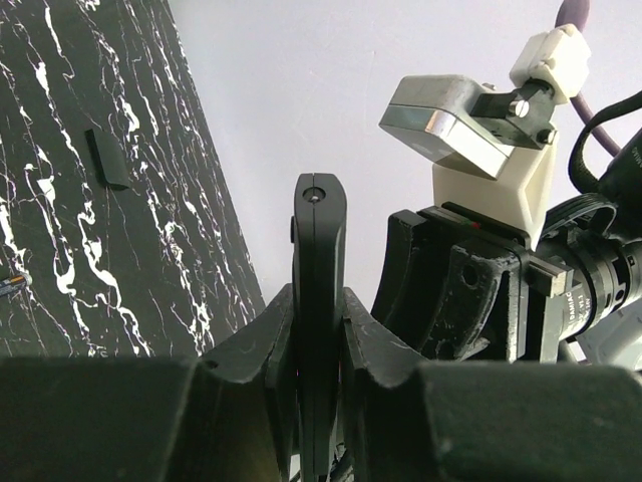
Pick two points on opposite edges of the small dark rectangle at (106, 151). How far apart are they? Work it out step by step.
True span ≈ 6.4 cm
Endpoints: (99, 128), (118, 189)
Apparent span = sqrt((118 - 99)^2 + (189 - 128)^2) = 64 px
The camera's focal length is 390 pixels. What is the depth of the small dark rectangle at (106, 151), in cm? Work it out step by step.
Distance = focal length * true span / apparent span = 390 * 6.4 / 64 = 39.0 cm
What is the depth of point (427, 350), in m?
0.165
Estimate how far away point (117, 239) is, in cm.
37.3
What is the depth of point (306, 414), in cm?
11.0
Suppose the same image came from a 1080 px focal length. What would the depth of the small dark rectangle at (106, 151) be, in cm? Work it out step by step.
Distance = focal length * true span / apparent span = 1080 * 6.4 / 64 = 108.0 cm
